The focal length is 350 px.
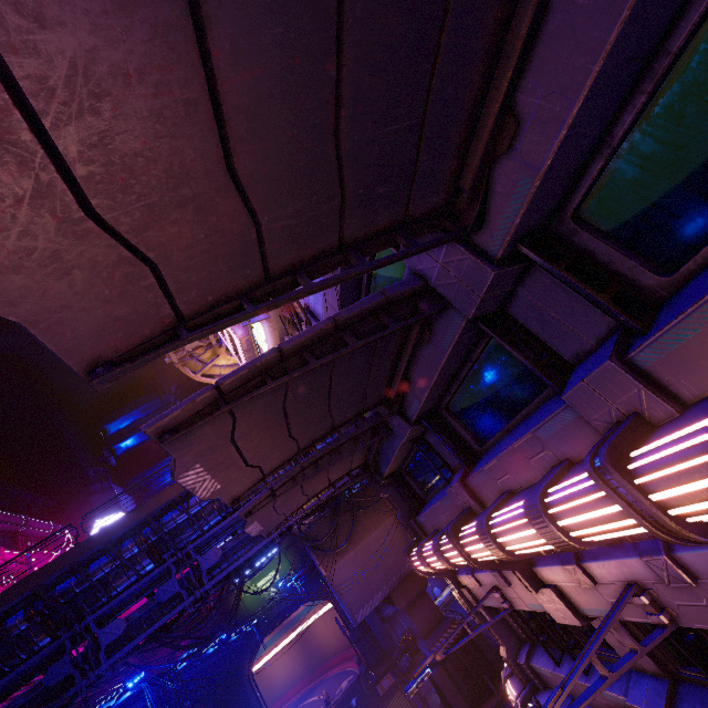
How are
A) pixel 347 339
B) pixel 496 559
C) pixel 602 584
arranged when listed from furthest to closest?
pixel 496 559, pixel 602 584, pixel 347 339

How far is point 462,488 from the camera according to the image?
25.2 feet

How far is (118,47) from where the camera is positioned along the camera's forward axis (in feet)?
5.44

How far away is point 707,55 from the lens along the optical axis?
2.69 metres

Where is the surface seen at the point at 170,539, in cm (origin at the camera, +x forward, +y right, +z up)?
(1928, -997, -1009)

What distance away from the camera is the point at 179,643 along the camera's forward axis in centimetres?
4391

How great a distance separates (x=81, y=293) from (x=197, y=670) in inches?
1510

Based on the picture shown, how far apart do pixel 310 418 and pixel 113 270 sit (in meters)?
4.66

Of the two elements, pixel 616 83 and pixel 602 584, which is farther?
pixel 602 584

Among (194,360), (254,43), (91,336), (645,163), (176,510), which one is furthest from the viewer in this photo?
(194,360)

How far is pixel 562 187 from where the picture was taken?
3637 mm

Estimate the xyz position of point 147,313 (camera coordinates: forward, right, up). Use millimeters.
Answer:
(2760, -1608, 315)

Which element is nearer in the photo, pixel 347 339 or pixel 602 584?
pixel 347 339

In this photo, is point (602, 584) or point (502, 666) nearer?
point (602, 584)

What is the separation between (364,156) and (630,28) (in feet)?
6.70

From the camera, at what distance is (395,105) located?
283 cm

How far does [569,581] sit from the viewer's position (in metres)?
6.34

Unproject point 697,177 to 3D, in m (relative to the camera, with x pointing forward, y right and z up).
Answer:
(3.06, 2.97, 1.52)

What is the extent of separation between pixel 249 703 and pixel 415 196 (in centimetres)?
5822

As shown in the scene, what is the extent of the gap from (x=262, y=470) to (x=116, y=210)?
19.0 ft

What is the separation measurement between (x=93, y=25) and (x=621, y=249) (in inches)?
176

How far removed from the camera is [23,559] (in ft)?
120

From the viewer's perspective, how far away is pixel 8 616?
16656 millimetres
